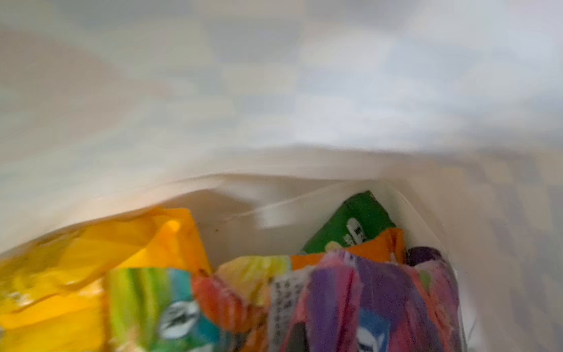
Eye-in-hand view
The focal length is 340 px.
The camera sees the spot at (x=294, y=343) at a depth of 0.08 metres.
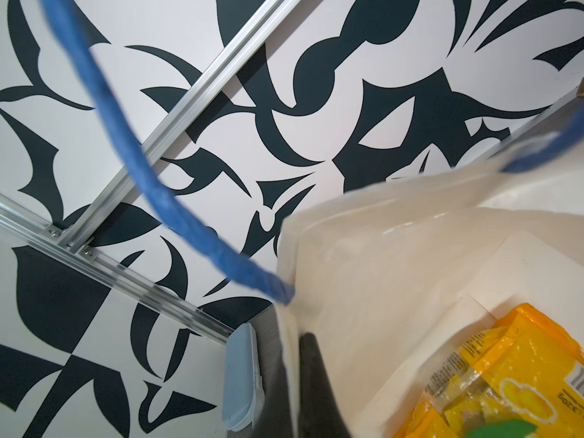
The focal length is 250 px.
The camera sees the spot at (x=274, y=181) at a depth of 0.45 metres.
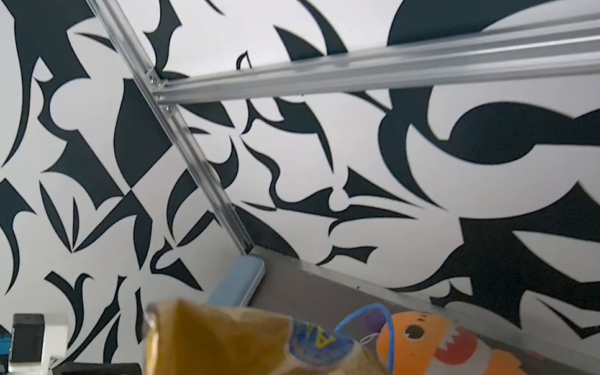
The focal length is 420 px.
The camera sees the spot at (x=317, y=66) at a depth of 0.54 metres.
